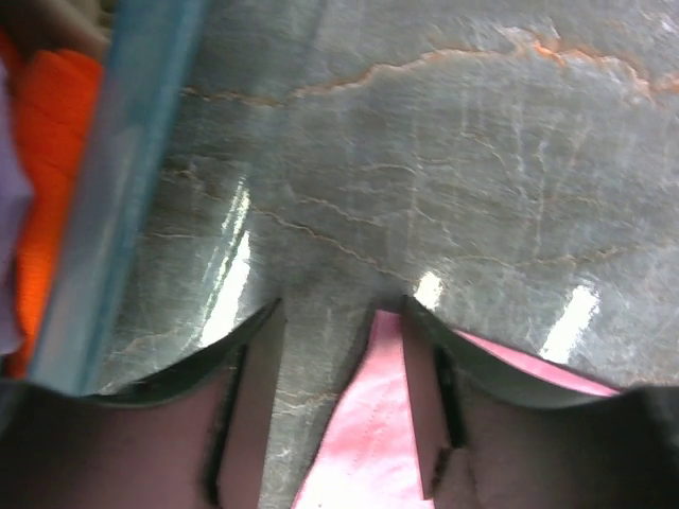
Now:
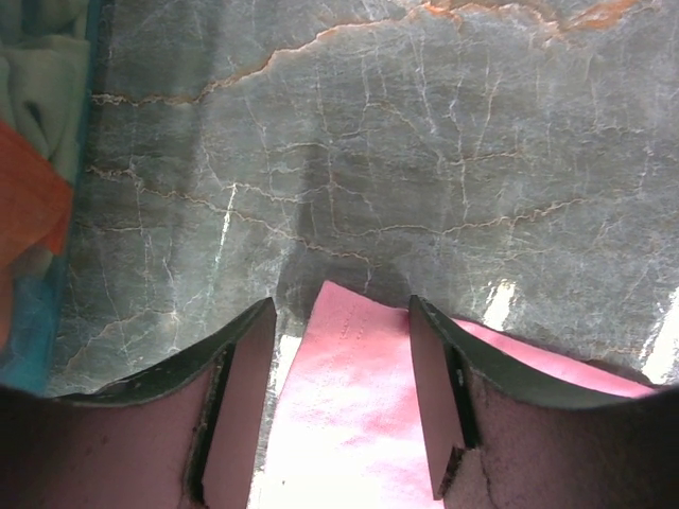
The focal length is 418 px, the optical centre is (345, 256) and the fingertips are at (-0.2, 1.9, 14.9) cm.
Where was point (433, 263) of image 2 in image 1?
[499, 294]
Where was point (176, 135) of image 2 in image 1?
[251, 139]
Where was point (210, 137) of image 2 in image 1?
[290, 146]
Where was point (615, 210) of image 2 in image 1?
[663, 258]
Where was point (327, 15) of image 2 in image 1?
[436, 37]
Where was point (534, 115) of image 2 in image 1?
[612, 165]
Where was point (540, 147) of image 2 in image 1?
[612, 196]
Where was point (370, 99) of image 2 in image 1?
[466, 129]
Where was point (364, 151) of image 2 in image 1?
[451, 180]
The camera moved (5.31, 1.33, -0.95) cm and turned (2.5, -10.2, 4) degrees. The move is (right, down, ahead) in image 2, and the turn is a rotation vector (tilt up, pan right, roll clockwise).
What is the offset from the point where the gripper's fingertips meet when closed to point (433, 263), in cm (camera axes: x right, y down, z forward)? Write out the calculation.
Match in image 1: (499, 294)
Lens distortion: small
With the camera's turn undone = (499, 294) rotated by (-2.5, 10.2, -4) degrees = (595, 302)
Shift in x = 595 - 433 = 162 px
Pixels from centre = 595 - 345 = 250 px
Depth = (focal length · move right - pixels from centre · move ahead) / shift = (418 · 5.31 - 250 · (-0.95)) / 162 = (2219.58 - (-237.5)) / 162 = 2457.08 / 162 = 15.2 cm
Right of the camera = (x - centre x) · depth / focal length = (433 - 345) · 15.2 / 418 = 3.2 cm
Down from the camera = (y - centre y) · depth / focal length = (263 - 256) · 15.2 / 418 = 0.3 cm
Offset = (right, down, depth) - fingertips = (3.2, 0.3, 15.2) - (-0.2, 1.9, 14.9) = (3.4, -1.6, 0.3) cm
Would closing now pinch that exact spot? maybe
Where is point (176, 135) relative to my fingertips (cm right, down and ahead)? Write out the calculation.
Match in image 1: (251, 139)
Lens distortion: small
With the camera's turn undone = (251, 139) rotated by (-2.5, 10.2, -4) degrees = (321, 165)
Shift in x = 321 - 176 = 145 px
Pixels from centre = 321 - 345 = -24 px
Depth = (focal length · move right - pixels from centre · move ahead) / shift = (418 · 5.31 - (-24) · (-0.95)) / 145 = (2219.58 - 22.8) / 145 = 2196.78 / 145 = 15.2 cm
Right of the camera = (x - centre x) · depth / focal length = (176 - 345) · 15.2 / 418 = -6.1 cm
Down from the camera = (y - centre y) · depth / focal length = (135 - 256) · 15.2 / 418 = -4.4 cm
Offset = (right, down, depth) - fingertips = (-6.1, -4.4, 15.2) - (-0.2, 1.9, 14.9) = (-5.9, -6.3, 0.3) cm
Would closing now pinch that exact spot? no
